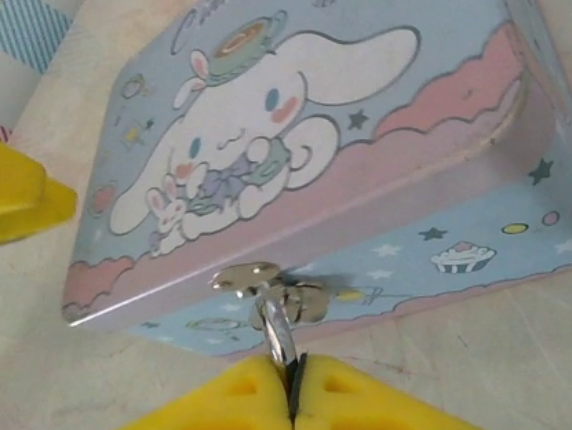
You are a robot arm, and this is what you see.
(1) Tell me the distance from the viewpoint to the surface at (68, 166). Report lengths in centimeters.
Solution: 47.1 centimeters.
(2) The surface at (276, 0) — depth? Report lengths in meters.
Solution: 0.174 meters.
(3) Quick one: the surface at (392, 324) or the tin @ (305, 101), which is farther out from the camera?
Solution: The surface at (392, 324).
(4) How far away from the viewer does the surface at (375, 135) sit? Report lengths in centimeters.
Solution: 12.2 centimeters.
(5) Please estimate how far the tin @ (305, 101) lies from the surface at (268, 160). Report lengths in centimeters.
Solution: 1.9 centimeters.
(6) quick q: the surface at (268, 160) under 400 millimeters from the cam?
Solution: Yes.
